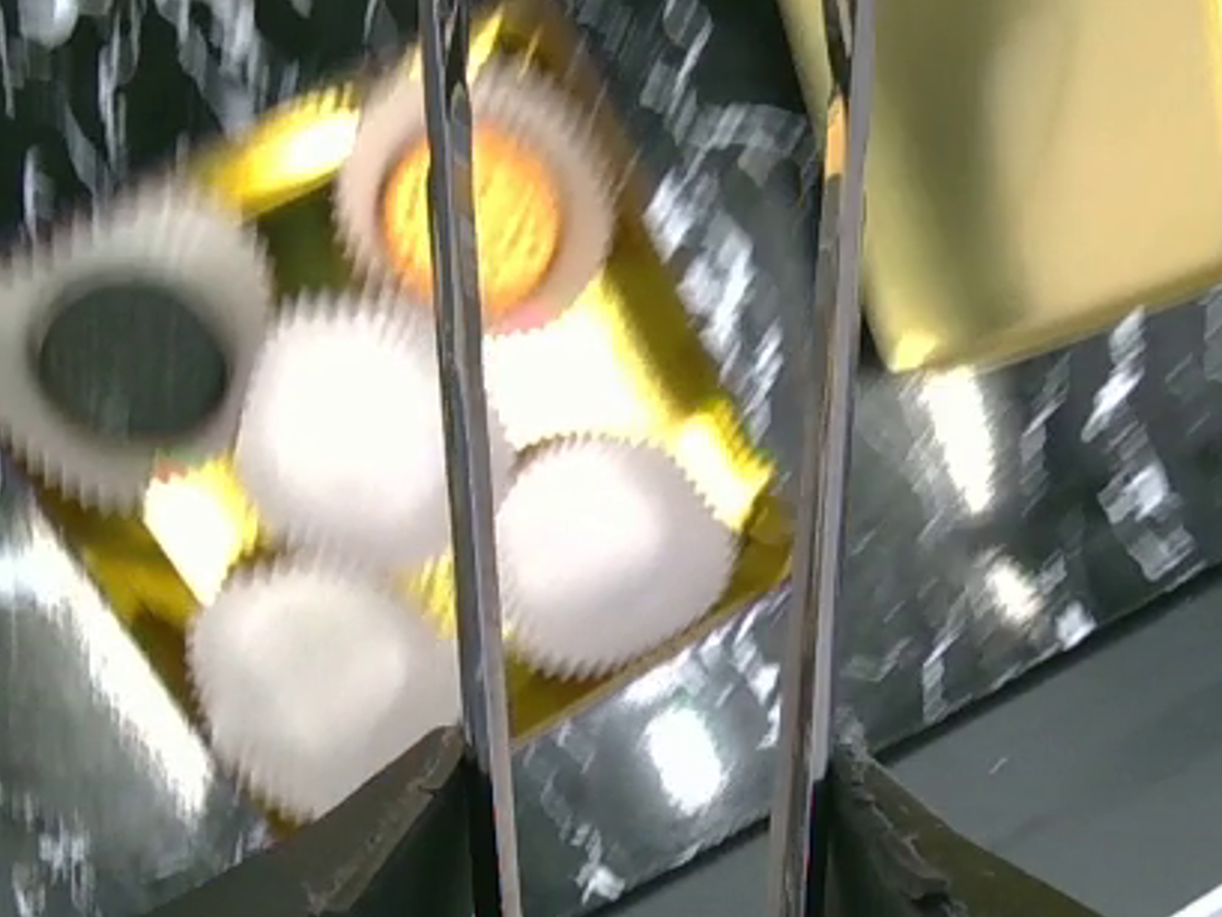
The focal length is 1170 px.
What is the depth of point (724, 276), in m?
0.365
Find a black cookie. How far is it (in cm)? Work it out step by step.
Position in the image: (132, 356)
Endpoints: (83, 422), (186, 305)
Span in pixels = √((186 − 83)² + (422 − 305)²) = 156 px
Real span ≈ 4.1 cm
Distance from the camera = focal length × real span / span in pixels = 1170 × 4.1 / 156 = 30.8 cm
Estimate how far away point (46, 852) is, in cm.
33.9
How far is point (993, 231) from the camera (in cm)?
38.6
